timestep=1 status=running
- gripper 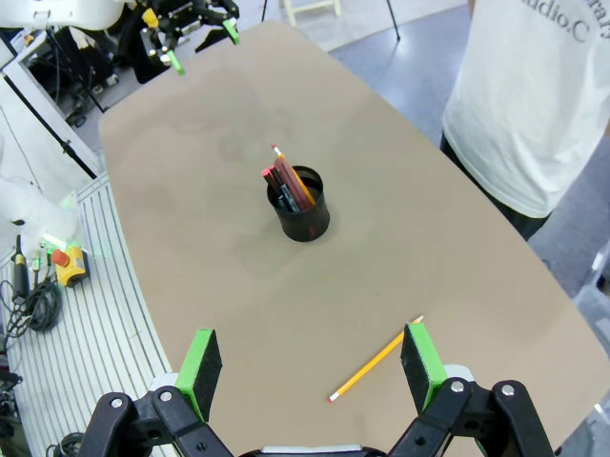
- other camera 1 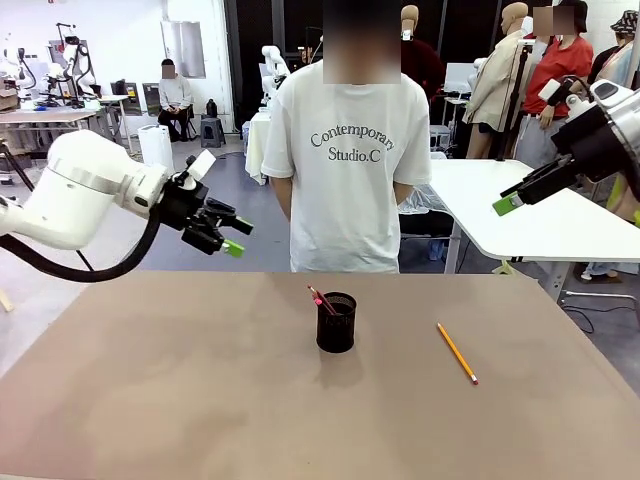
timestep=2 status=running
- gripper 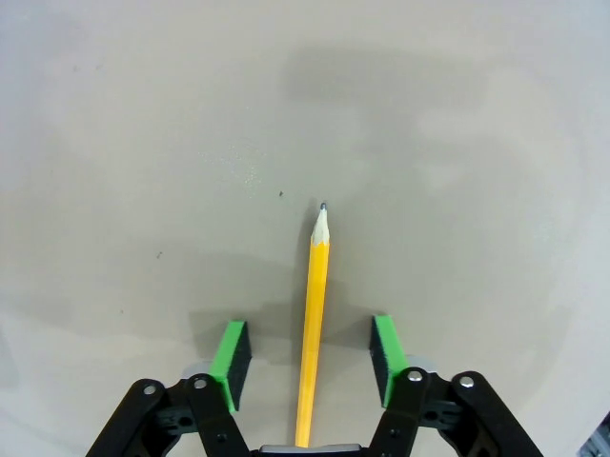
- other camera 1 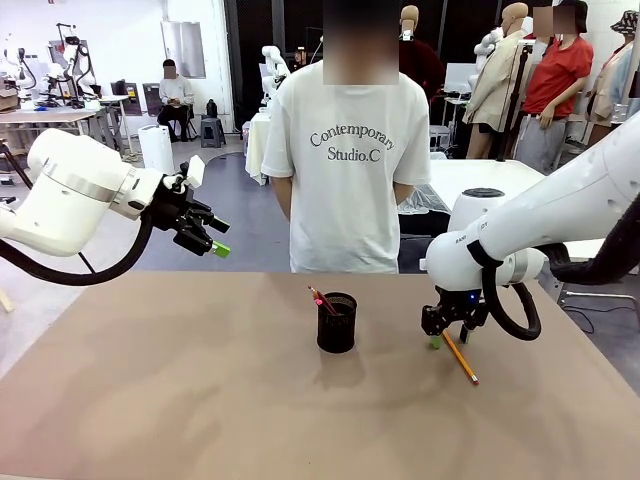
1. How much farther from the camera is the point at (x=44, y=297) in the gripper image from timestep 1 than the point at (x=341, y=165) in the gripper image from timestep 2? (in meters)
0.618 m
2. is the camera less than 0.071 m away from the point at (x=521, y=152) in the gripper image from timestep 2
No
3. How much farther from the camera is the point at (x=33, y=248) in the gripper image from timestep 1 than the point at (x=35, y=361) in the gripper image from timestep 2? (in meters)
0.574 m
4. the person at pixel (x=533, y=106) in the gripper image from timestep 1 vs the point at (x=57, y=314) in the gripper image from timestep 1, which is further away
The point at (x=57, y=314) in the gripper image from timestep 1
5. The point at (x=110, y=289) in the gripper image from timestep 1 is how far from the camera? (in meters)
0.742 m
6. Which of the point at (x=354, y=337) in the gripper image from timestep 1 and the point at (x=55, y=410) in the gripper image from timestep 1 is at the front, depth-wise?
The point at (x=354, y=337) in the gripper image from timestep 1
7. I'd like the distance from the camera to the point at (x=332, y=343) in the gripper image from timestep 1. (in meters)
0.489 m
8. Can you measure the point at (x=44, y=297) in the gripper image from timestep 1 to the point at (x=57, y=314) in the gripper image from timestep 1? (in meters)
0.076 m
